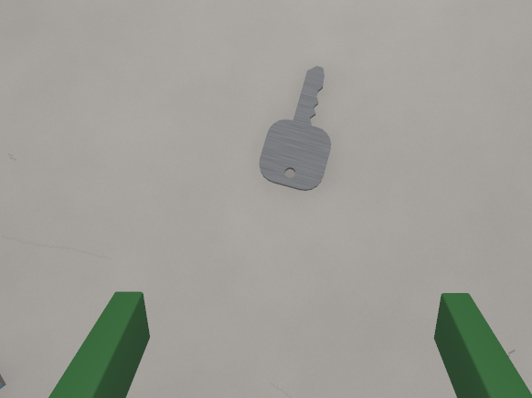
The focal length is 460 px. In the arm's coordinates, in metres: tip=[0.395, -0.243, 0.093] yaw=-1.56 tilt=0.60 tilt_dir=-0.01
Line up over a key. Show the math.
Key: pixel (298, 141)
Spot straight below the gripper: (289, 299)
Offset right in the picture ≈ 0.003 m
Offset up in the picture ≈ 0.058 m
Picture right, in the arm's axes = (cos(yaw), sin(yaw)) = (cos(-1.56), sin(-1.56)) = (0.011, -1.000)
Picture up, in the arm's axes = (-sin(yaw), cos(yaw)) = (1.000, 0.011)
Move = offset right × picture right + offset up × picture up = 0.003 × (0.011, -1.000) + 0.058 × (1.000, 0.011) = (0.058, -0.002) m
Goal = tip + move = (0.395, -0.243) + (0.058, -0.002) = (0.453, -0.245) m
Distance to move = √(0.058² + (-0.002)²) = 0.058 m
Lined up before moving (within 0.02 m)? 0.058 ≥ 0.02, so no
